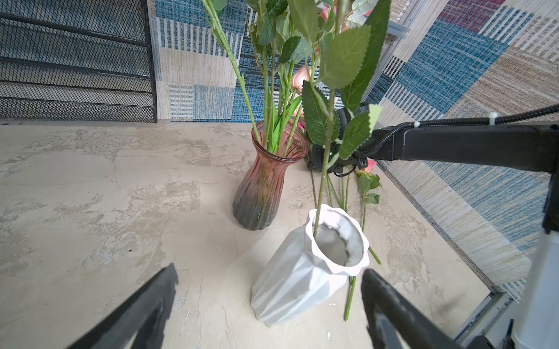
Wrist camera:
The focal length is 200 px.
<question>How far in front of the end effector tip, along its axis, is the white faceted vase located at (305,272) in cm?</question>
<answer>Approximately 7.6 centimeters</answer>
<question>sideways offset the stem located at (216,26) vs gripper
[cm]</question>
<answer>5.3 centimeters to the left</answer>
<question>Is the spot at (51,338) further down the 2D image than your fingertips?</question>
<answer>Yes</answer>
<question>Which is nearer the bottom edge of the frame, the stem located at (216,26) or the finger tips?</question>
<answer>The finger tips</answer>
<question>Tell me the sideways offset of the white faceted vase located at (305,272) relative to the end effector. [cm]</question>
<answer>4.1 centimeters to the right</answer>
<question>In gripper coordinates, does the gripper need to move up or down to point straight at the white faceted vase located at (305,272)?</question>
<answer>Down</answer>
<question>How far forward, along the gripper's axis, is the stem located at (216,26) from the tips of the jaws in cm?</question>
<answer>Approximately 19.4 centimeters</answer>
